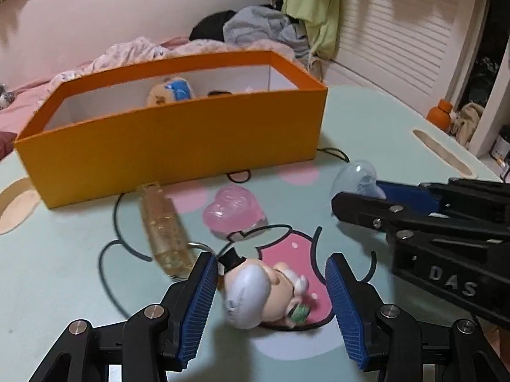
To get the plush toy located at 171,92 to the position of the orange box located at 175,144, move it in camera terms 32 mm to the right, 65 mm down and 63 mm back.
Seen from the camera, the offset of the pink heart-shaped case located at 231,209 from the orange box located at 175,144 is 41 mm to the right, 44 mm down and 7 mm back.
